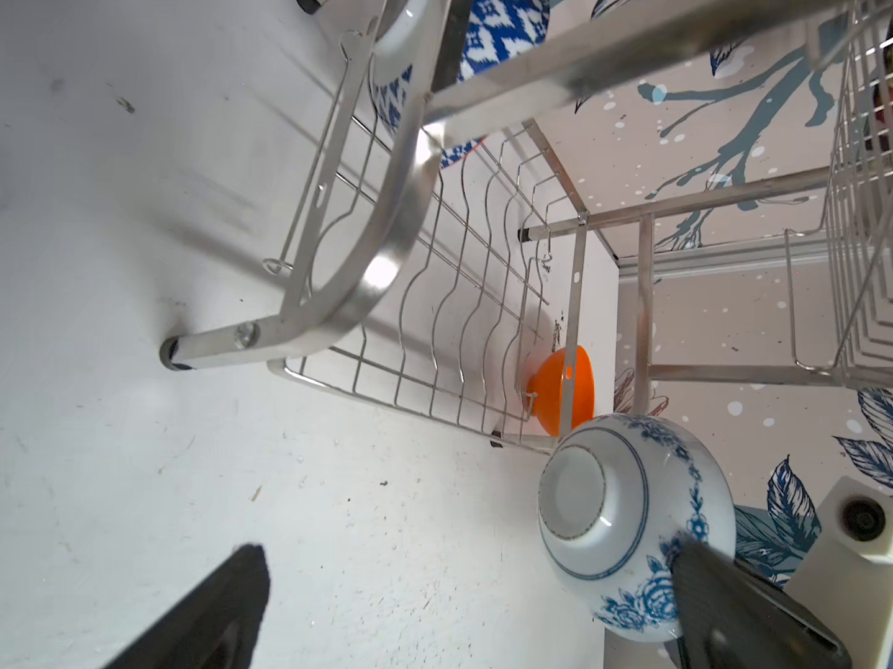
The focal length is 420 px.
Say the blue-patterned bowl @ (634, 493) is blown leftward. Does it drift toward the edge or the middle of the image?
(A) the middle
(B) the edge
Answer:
A
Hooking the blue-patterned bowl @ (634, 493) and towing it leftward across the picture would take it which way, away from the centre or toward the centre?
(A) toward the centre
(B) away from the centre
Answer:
A
